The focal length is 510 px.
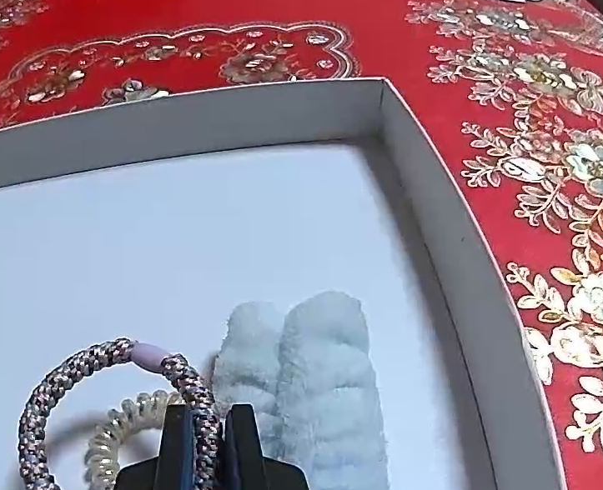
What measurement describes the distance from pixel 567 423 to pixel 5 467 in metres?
0.191

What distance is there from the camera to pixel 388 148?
0.805 ft

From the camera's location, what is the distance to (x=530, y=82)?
314mm

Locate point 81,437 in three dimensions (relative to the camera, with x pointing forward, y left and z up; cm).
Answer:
(14.8, 7.0, -6.3)

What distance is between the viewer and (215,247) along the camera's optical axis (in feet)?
0.683

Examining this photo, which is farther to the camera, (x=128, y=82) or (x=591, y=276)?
(x=128, y=82)

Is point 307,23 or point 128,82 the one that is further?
point 307,23

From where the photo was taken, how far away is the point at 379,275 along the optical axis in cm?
19.7

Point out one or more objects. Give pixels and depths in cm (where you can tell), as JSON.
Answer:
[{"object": "clear coil hair tie", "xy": [119, 426]}, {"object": "fluffy pale-blue band", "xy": [328, 384]}, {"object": "purple braided bracelet", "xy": [61, 409]}, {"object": "tray", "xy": [444, 217], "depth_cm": 19.0}]

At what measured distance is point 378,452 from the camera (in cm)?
11.0

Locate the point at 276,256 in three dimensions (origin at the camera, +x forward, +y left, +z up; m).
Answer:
(0.204, 0.010, -0.004)

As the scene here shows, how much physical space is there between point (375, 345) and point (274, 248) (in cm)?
5.9

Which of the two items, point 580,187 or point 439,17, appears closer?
point 580,187

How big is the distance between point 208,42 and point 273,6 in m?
0.087

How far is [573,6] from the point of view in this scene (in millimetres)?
448

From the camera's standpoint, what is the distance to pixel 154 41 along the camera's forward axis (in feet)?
1.236

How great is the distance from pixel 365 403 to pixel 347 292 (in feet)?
0.242

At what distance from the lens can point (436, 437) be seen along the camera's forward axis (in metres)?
0.151
